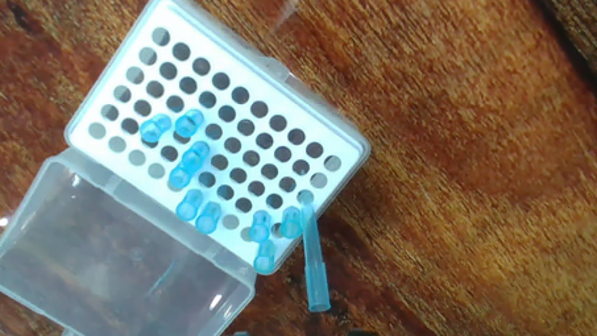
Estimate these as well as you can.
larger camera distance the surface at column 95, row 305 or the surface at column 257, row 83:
the surface at column 95, row 305
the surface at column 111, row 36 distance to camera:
315 millimetres
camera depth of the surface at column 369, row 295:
353 millimetres
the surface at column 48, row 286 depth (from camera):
346 millimetres
